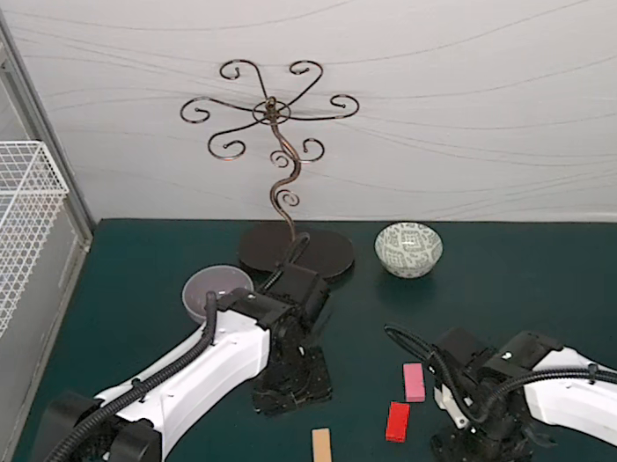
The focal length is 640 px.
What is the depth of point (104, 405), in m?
0.50
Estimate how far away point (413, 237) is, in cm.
118.1
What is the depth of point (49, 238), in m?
0.78
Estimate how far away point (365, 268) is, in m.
1.17
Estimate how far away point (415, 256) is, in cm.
117.9
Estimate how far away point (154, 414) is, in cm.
49.9
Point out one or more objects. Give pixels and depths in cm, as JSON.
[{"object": "patterned white green bowl", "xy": [407, 249], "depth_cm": 118.9}, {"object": "brown metal jewelry stand", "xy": [320, 253], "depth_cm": 117.9}]
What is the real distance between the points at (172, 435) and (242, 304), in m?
0.18
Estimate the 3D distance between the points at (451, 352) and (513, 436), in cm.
12.4
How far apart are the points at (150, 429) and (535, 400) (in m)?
0.34
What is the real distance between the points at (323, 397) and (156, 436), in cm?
35.1
